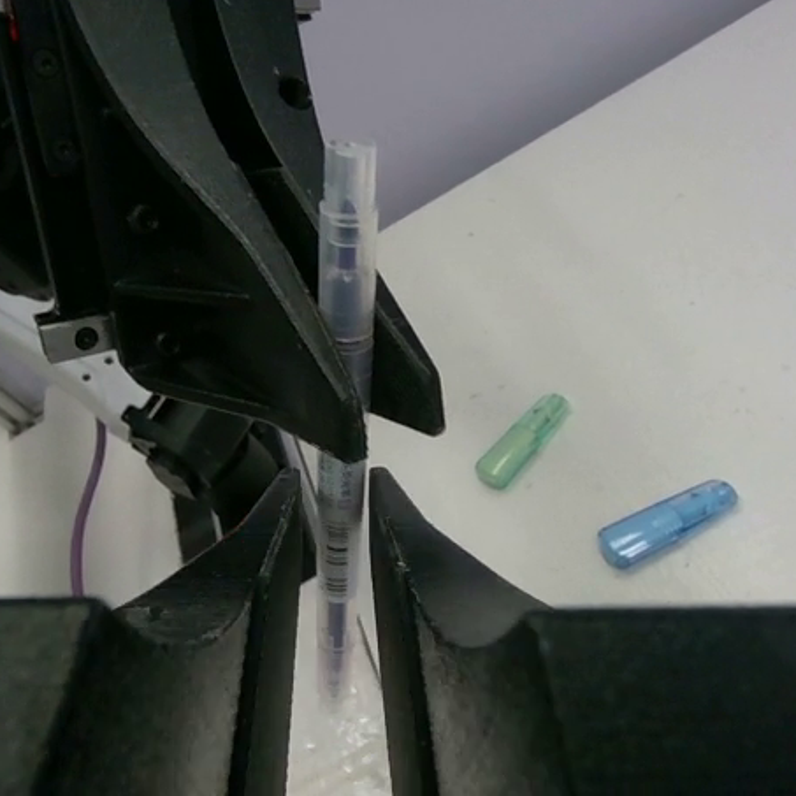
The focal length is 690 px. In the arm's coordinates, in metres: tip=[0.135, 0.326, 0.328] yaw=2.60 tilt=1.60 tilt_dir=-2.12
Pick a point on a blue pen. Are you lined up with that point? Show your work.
Blue pen: pixel (663, 524)
Going straight down, the gripper lands at: (336, 468)
Gap right in the picture ≈ 0.074 m
Gap up in the picture ≈ 0.127 m (as if seen from straight overhead; perspective puts the point's pixel below the landing spot)
Picture right, in the arm's axes = (cos(yaw), sin(yaw)) = (cos(2.60), sin(2.60)) = (-0.857, 0.516)
Picture up, in the arm's axes = (-sin(yaw), cos(yaw)) = (-0.516, -0.857)
Move = gap right · picture right + gap up · picture up = 0.074 · (-0.857, 0.516) + 0.127 · (-0.516, -0.857) = (-0.129, -0.071) m
Target = tip + move = (0.135, 0.326) + (-0.129, -0.071) = (0.006, 0.255) m
Length of the move = √((-0.129)² + (-0.071)²) = 0.147 m
Lined up (within 0.02 m)? 0.147 ≥ 0.02, so no
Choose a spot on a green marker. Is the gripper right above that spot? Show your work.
Green marker: pixel (536, 426)
Going straight down, the gripper lands at: (336, 468)
Gap right in the picture ≈ 0.014 m
Gap up in the picture ≈ 0.222 m
Picture right, in the arm's axes = (cos(yaw), sin(yaw)) = (cos(2.60), sin(2.60)) = (-0.857, 0.516)
Picture up, in the arm's axes = (-sin(yaw), cos(yaw)) = (-0.516, -0.857)
Move = gap right · picture right + gap up · picture up = 0.014 · (-0.857, 0.516) + 0.222 · (-0.516, -0.857) = (-0.127, -0.183) m
Target = tip + move = (0.135, 0.326) + (-0.127, -0.183) = (0.008, 0.143) m
Length of the move = √((-0.127)² + (-0.183)²) = 0.223 m
Lined up (within 0.02 m)? 0.223 ≥ 0.02, so no
